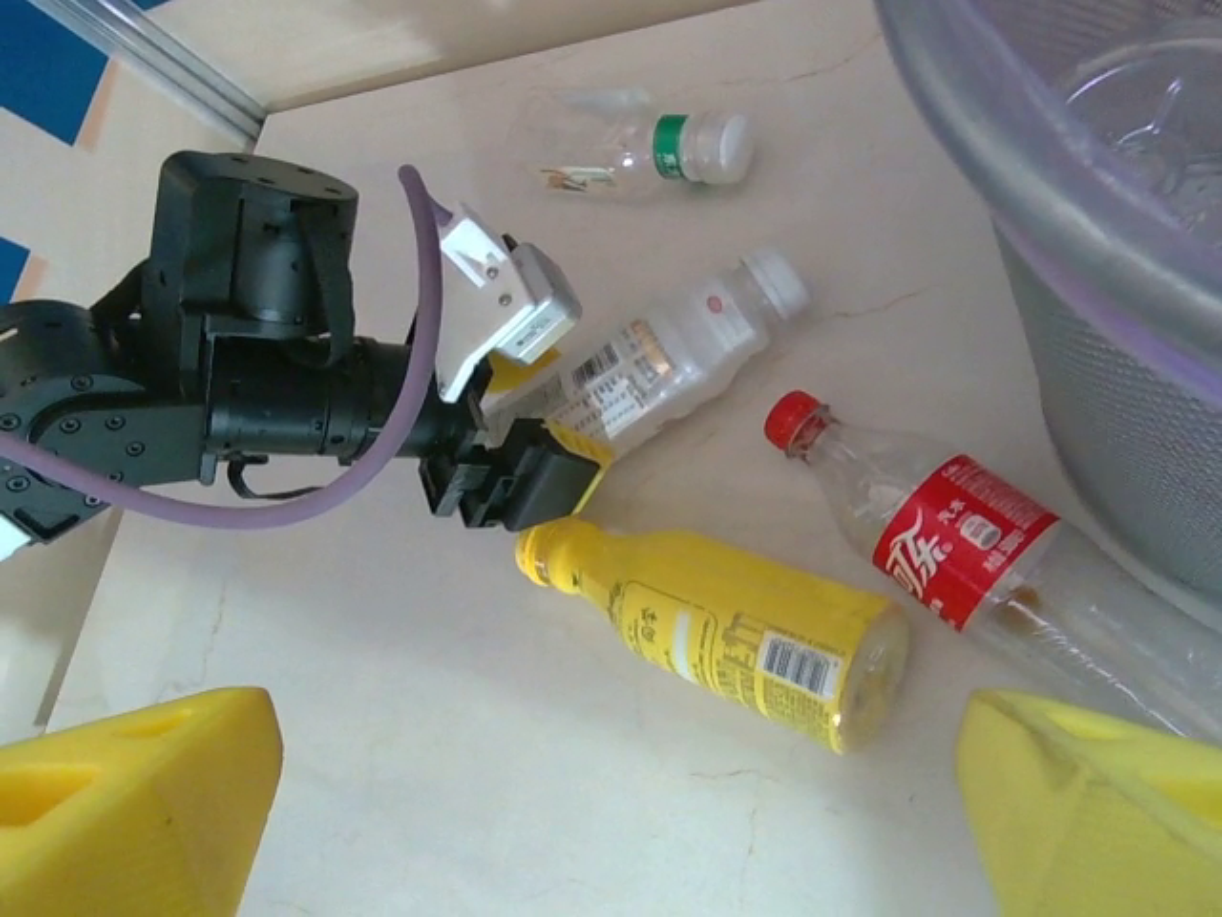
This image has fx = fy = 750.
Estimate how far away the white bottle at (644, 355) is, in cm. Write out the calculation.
Actual span ≈ 5.9 cm
Endpoints: (624, 321), (679, 415)
Span in pixels = √((679 − 624)² + (415 − 321)²) = 109 px
Depth = focal length × actual span ÷ span in pixels = 750 × 5.9 ÷ 109 = 40.6 cm
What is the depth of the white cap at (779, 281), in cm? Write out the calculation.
Actual span ≈ 4.0 cm
Endpoints: (760, 251), (800, 313)
Span in pixels = √((800 − 760)² + (313 − 251)²) = 74 px
Depth = focal length × actual span ÷ span in pixels = 750 × 4.0 ÷ 74 = 40.5 cm
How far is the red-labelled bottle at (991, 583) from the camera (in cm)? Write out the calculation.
Actual span ≈ 5.9 cm
Endpoints: (961, 629), (1042, 506)
Span in pixels = √((1042 − 961)² + (629 − 506)²) = 147 px
Depth = focal length × actual span ÷ span in pixels = 750 × 5.9 ÷ 147 = 30.1 cm
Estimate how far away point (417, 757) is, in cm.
46.8
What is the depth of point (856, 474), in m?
0.352
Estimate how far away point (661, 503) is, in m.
0.432
